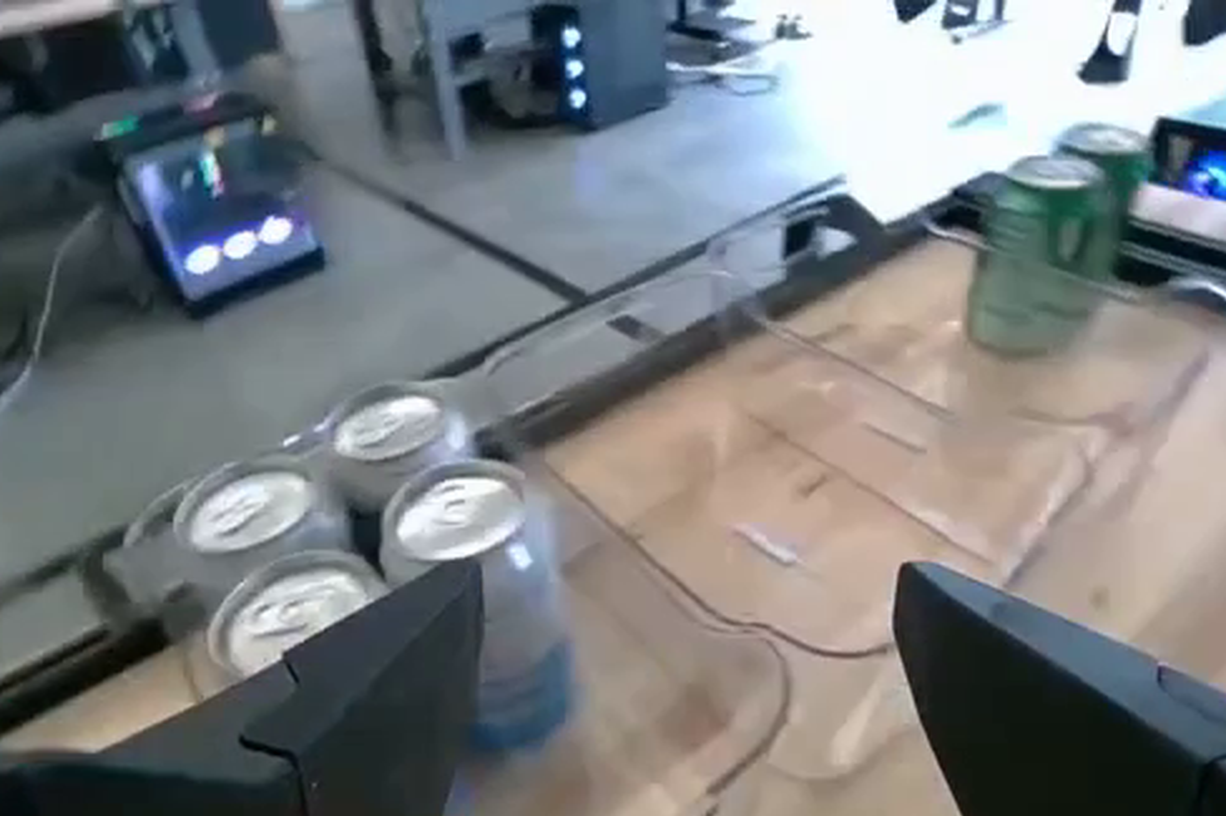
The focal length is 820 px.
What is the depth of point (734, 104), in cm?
360.9
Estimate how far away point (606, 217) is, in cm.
283.6
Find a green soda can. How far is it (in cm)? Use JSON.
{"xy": [1099, 141], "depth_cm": 54.7}
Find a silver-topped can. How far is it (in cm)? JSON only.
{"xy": [395, 428], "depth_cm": 35.1}
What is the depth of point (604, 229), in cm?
275.0
